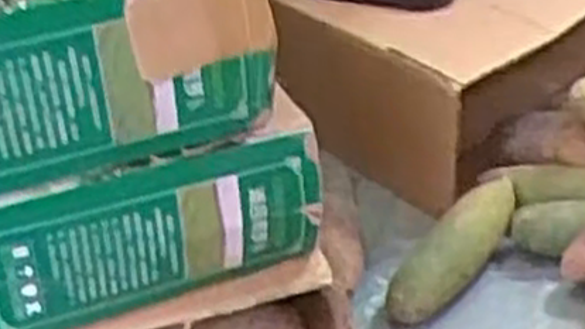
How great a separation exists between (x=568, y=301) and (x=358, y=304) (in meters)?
0.20

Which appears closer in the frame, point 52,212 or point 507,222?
point 52,212

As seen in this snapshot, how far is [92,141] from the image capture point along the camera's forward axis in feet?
2.47

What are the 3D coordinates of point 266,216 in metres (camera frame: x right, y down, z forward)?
(-0.020, 0.040, 0.850)

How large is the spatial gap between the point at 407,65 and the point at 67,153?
45.3cm

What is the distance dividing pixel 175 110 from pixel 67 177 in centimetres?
9.0

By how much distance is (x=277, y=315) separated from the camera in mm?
928

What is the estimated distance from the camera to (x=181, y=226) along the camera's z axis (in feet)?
2.72

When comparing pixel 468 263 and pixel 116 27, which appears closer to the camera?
pixel 116 27

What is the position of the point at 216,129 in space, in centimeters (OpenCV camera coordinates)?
(-5.4, -2.5, 78.7)

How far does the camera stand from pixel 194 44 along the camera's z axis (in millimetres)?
741

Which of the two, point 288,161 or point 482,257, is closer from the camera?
point 288,161

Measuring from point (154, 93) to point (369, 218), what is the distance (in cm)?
44.3

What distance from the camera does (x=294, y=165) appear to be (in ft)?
2.74

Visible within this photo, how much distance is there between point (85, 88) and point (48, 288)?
0.17 meters

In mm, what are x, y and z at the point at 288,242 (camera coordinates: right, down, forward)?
(-3, 62, 876)

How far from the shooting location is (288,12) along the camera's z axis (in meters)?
1.21

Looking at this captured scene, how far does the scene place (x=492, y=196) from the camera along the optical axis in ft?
3.59

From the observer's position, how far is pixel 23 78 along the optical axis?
70.9 cm

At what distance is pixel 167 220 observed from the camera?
32.40 inches

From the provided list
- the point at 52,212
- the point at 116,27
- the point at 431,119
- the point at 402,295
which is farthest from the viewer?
the point at 431,119

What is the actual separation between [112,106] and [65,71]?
0.147ft

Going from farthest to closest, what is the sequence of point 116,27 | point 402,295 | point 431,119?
point 431,119 > point 402,295 > point 116,27
